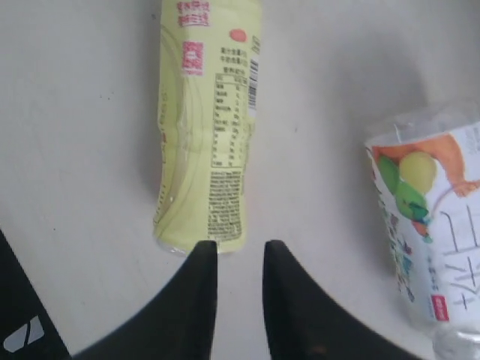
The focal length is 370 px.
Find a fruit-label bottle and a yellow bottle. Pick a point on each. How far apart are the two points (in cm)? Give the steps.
Fruit-label bottle: at (424, 226), depth ≈ 22.0 cm
Yellow bottle: at (203, 135), depth ≈ 21.6 cm
Offset across the image ≈ 14.1 cm
Depth offset = 22.0 − 21.6 = 0.4 cm
Straight-line distance = √(offset across the image² + depth offset²) = √(14.1² + 0.4²) = 14.1 cm
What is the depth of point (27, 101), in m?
0.284
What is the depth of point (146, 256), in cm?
29.2
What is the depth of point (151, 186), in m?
0.286
